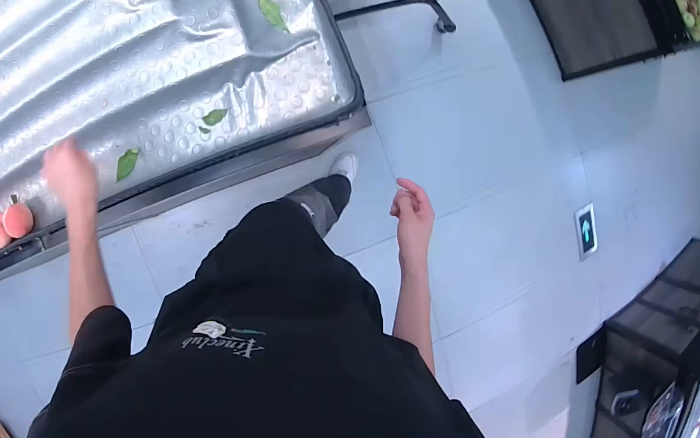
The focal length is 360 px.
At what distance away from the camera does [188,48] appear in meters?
0.539

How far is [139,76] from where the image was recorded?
531 mm

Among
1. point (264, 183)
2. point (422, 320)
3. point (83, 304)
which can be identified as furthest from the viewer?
point (264, 183)

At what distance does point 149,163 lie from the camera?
59.7cm

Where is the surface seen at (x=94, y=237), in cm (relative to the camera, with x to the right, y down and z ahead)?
(-36.0, 2.7, 42.0)

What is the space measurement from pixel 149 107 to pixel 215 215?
106.0 cm

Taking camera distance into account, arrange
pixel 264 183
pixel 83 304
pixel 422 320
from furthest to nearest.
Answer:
pixel 264 183 → pixel 422 320 → pixel 83 304

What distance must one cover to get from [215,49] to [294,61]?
15.1 cm

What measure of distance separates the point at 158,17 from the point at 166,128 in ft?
0.698

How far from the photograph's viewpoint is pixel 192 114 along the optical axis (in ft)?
1.977

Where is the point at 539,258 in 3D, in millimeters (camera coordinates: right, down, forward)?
(1102, 224, 1870)

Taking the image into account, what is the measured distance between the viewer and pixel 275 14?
603mm

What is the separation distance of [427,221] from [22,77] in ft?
2.625

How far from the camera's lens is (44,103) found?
47.5 cm

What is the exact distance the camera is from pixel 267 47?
1.954 ft

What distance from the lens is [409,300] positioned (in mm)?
553

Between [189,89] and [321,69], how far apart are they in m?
0.248

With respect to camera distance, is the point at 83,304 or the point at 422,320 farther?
the point at 422,320

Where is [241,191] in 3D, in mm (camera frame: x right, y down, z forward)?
(-493, -126, 1602)

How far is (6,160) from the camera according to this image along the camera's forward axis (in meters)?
0.490

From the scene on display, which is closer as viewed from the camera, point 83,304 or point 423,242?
point 83,304

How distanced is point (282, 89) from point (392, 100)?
1194mm
